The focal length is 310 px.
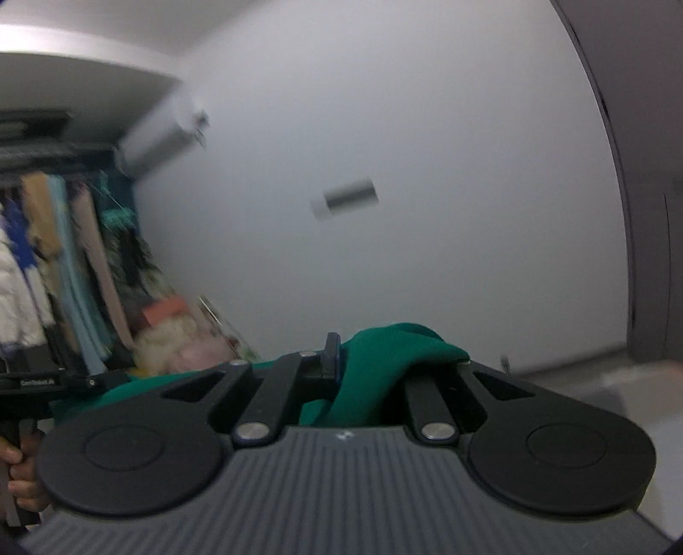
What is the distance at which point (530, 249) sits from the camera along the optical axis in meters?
1.346

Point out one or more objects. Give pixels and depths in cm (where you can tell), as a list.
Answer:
- air conditioner (157,144): 175.8 cm
- rack (64,278)

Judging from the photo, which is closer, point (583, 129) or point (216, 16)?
point (583, 129)

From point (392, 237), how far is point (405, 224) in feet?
0.297

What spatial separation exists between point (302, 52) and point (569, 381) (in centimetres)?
239.8

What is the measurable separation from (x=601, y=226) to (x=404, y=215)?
104.6 cm

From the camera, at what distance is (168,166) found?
74.95 inches

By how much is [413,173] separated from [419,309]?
0.681 m

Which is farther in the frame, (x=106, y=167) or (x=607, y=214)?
(x=106, y=167)

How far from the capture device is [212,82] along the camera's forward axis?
1673 millimetres

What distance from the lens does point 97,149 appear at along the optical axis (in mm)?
1574

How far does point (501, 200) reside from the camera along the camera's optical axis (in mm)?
1348

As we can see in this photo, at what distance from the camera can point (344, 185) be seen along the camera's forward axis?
5.151ft

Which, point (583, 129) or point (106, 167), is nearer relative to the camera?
point (583, 129)

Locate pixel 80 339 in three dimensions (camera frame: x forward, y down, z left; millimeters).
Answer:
(1185, 361, 1373)

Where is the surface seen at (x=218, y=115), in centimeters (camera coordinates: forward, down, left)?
(171.2, -96.8, 79.5)

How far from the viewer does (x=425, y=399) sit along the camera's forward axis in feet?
0.230

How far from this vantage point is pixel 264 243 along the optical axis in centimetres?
177.3
